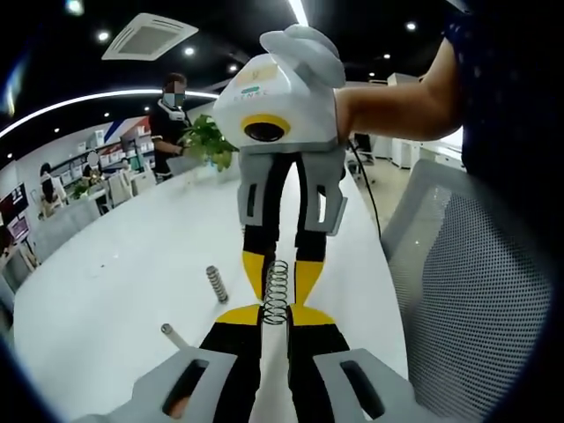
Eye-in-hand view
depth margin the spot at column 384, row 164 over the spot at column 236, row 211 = 3.795 m.
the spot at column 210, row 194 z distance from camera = 0.666 m.
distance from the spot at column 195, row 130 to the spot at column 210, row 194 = 0.300 m.
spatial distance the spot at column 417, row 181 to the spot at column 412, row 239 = 0.096 m.
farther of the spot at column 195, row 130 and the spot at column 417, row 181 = The spot at column 195, row 130.
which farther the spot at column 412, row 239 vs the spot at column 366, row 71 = The spot at column 366, row 71.
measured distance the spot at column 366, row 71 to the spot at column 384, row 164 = 2.599 m.
